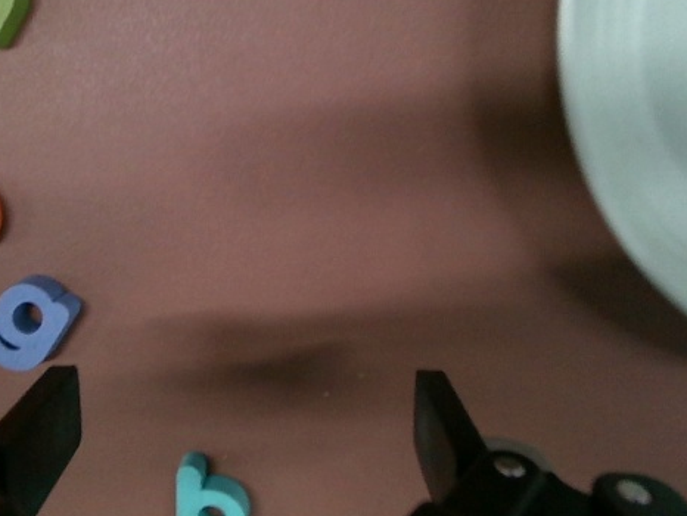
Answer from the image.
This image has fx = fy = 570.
gripper to the mint green plate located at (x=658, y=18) move?? left right up down fwd back
Measure in m. Use a full sentence. -> The fingertips will meet the mint green plate after a gripper-frame move of 0.110 m to the right, 0.103 m up and 0.000 m back.
